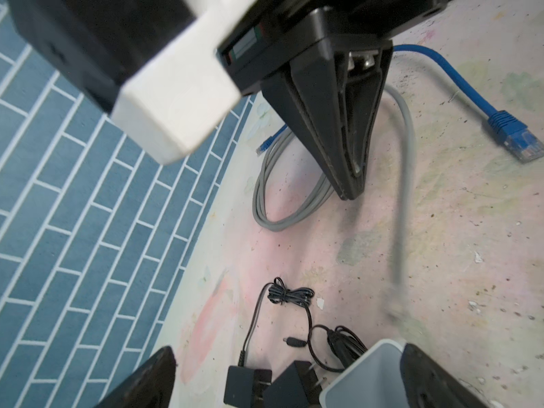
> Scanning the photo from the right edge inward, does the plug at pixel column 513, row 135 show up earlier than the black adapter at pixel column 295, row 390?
yes
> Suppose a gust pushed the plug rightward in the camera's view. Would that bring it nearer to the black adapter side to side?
no
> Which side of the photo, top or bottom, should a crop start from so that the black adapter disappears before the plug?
bottom
